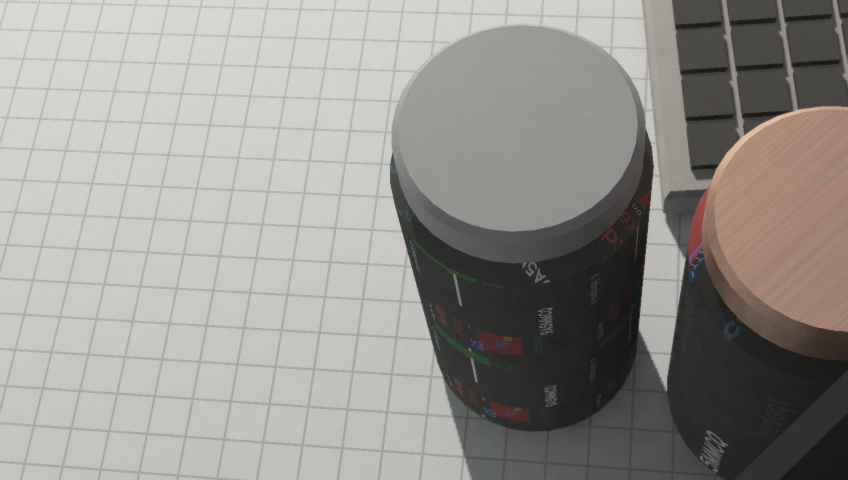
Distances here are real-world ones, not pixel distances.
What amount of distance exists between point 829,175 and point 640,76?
17.2 centimetres

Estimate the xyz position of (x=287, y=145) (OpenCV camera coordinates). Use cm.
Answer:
(-5.0, -3.4, 49.1)

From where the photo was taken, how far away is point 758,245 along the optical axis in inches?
12.48

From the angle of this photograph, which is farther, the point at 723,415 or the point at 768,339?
the point at 723,415

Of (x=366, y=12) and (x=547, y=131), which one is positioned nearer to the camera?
(x=547, y=131)

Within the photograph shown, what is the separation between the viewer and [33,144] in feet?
1.651

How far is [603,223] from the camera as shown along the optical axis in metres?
0.318

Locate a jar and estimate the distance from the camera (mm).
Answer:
(526, 220), 312 mm

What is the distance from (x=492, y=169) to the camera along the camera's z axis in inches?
12.55

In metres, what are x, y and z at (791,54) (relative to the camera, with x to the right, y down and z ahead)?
(0.127, -0.064, 0.466)

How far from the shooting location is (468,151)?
322 mm

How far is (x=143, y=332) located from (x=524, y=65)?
195mm

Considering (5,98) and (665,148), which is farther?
(5,98)

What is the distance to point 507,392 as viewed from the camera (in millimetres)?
398

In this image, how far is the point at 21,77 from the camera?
51.7 cm

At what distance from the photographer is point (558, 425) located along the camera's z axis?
0.424 meters

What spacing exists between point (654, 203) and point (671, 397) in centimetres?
7.8

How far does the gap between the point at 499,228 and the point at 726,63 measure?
187mm
